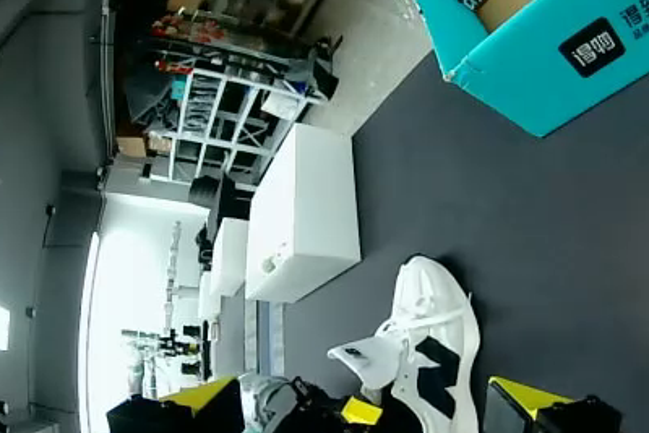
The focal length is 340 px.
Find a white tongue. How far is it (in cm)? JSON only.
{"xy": [375, 355], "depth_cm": 35.5}
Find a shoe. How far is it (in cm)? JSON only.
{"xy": [422, 354], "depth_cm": 37.9}
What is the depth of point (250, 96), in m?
3.313
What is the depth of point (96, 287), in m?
3.626
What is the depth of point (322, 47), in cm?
317.1
